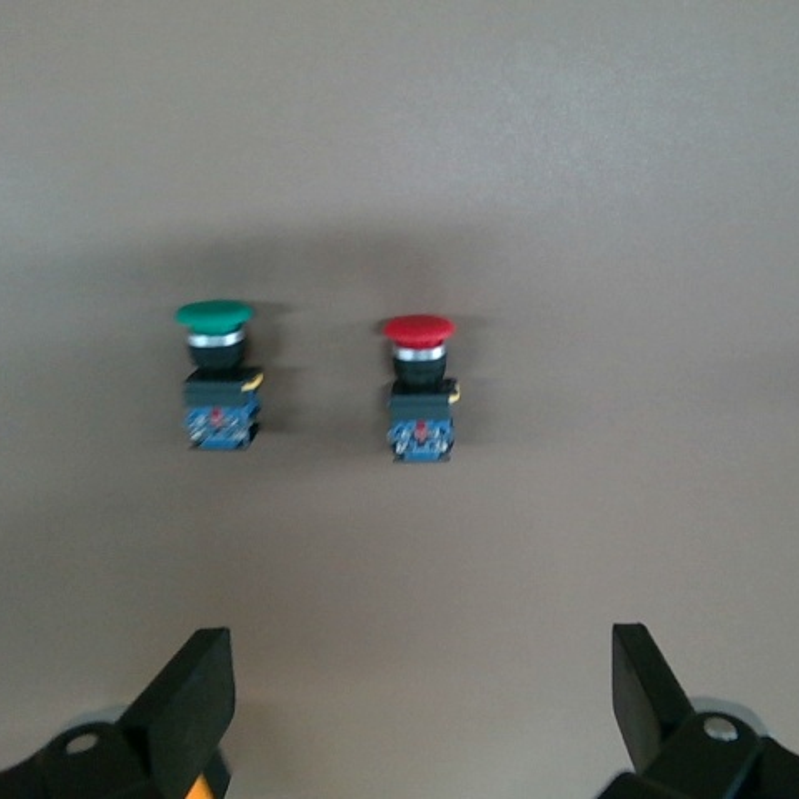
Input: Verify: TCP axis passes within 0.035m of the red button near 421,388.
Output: No.
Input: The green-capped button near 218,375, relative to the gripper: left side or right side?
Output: left
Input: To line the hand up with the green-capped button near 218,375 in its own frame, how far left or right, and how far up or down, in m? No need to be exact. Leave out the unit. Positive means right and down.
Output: [-0.12, -0.05]
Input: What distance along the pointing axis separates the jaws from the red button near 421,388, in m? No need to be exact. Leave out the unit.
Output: 0.20
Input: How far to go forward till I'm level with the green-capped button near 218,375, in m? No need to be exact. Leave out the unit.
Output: 0.20
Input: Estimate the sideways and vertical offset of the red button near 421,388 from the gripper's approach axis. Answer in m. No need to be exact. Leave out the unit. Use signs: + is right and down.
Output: [-0.01, -0.04]
